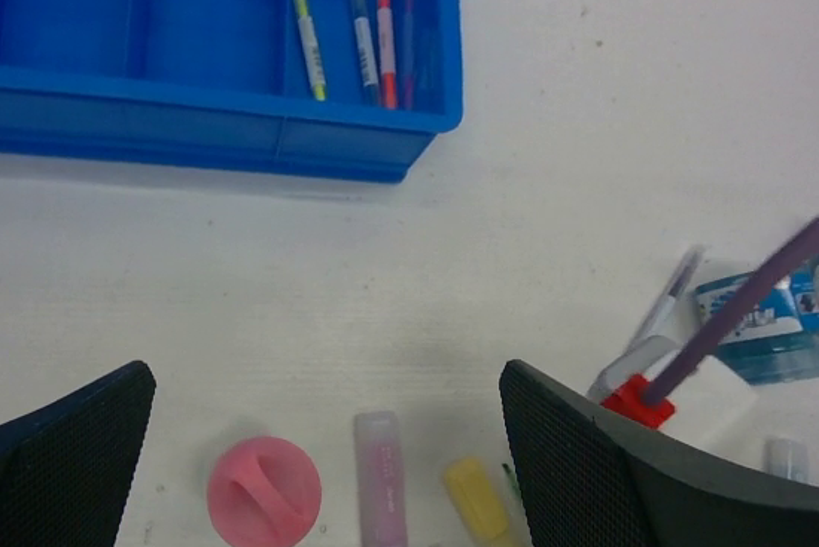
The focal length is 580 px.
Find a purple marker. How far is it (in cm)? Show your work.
Location: (377, 428)
Edges: (360, 522), (403, 519)
Size in pixels = √((403 - 360)² + (522 - 519)²) = 43 px
Actual size ≈ 2.4 cm
Distance = focal length × actual size / size in pixels = 580 × 2.4 / 43 = 32.4 cm
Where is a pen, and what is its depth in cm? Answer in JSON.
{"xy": [387, 33], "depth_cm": 38.2}
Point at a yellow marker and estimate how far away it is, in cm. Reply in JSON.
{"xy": [477, 501], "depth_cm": 33.4}
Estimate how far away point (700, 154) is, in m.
0.438
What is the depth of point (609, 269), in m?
0.401
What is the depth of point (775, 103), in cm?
46.6
